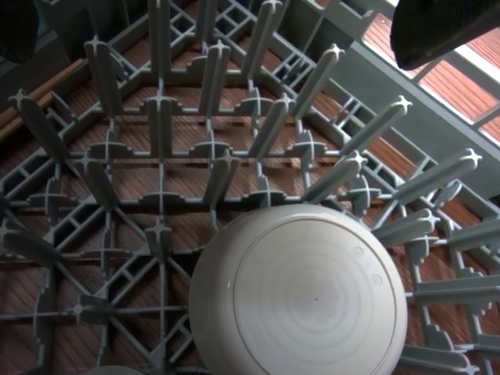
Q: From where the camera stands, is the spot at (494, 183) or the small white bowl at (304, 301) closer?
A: small white bowl at (304, 301)
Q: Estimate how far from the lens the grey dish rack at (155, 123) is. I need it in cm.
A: 25.7
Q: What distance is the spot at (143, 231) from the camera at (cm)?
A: 25.8
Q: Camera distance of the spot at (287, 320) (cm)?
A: 17.7
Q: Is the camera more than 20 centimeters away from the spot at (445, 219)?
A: yes
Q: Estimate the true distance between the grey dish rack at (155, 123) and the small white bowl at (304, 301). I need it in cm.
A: 15.5
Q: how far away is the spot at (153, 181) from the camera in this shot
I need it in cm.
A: 27.4
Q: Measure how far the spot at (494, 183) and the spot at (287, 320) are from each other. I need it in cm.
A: 22.0
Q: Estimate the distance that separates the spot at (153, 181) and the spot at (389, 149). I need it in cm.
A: 20.3
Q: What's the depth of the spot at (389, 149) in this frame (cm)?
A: 33.3
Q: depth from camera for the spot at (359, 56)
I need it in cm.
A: 29.3
